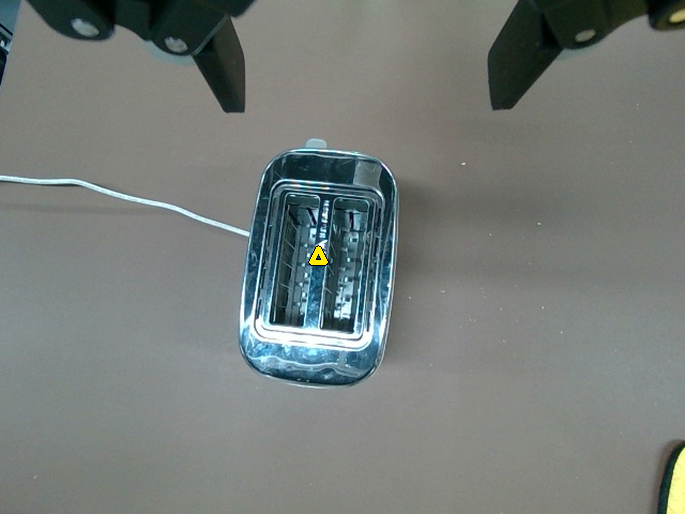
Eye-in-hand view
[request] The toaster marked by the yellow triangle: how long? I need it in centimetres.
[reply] 24.5
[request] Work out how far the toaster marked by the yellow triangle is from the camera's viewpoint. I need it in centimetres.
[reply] 42.5
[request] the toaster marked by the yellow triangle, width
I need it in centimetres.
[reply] 15.3
